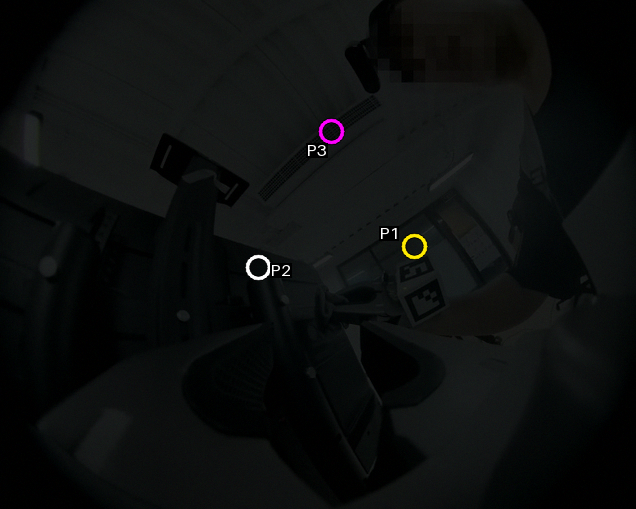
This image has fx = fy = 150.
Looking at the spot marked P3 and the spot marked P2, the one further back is the spot marked P3.
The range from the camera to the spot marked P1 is 319.6 cm.
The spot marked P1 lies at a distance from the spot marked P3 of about 317.9 cm.
